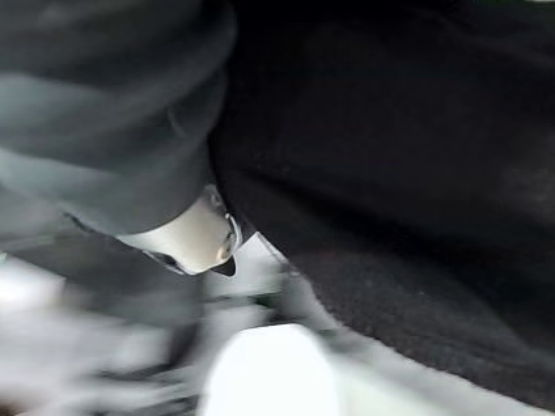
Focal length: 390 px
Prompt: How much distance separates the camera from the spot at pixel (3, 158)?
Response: It's roughly 0.100 metres from the lens.

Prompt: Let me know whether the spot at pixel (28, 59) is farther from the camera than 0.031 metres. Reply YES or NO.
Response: YES.

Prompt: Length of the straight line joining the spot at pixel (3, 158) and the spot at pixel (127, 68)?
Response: My estimate is 0.044 metres.

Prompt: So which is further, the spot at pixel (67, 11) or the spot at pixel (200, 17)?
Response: the spot at pixel (200, 17)

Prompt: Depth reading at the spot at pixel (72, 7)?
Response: 0.068 metres from the camera.

